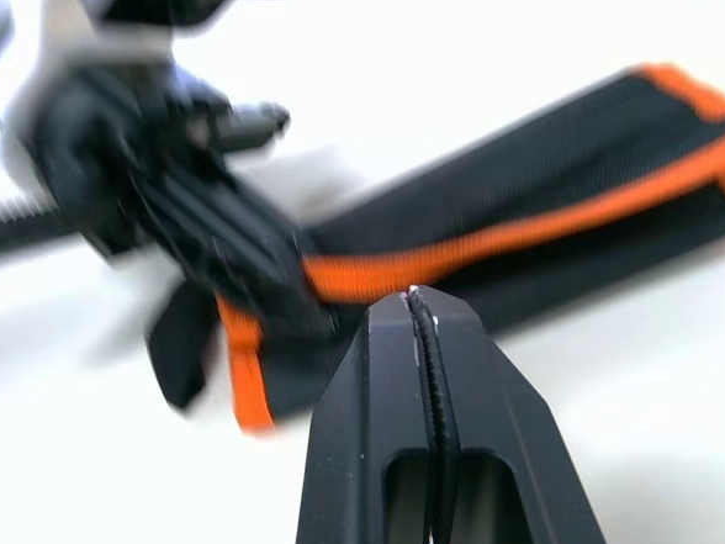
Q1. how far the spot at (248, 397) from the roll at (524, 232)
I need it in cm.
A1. 9.8 centimeters

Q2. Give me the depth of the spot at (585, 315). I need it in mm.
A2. 146 millimeters

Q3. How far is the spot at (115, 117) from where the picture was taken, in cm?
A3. 13.4 centimeters

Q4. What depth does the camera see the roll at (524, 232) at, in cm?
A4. 14.5 centimeters

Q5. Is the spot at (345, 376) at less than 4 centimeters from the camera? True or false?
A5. false

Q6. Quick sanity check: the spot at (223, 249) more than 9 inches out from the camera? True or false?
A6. false

